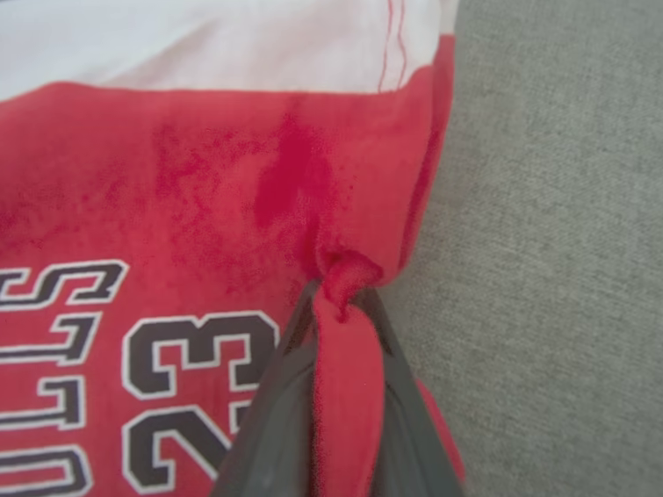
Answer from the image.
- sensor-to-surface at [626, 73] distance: 109 mm
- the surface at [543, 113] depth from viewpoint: 107 mm
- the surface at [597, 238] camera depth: 96 mm
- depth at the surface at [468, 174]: 103 mm
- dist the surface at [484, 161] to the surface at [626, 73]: 47 mm
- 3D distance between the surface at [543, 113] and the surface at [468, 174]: 26 mm
